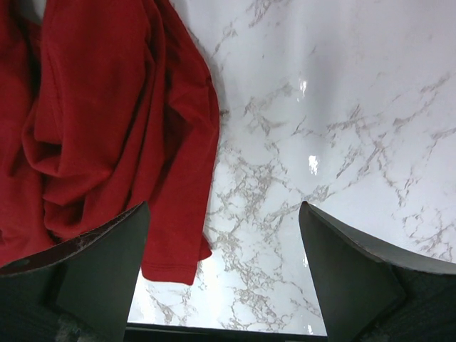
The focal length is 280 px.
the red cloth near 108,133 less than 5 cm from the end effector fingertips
no

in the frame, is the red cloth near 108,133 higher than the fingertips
yes

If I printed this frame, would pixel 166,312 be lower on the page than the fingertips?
yes

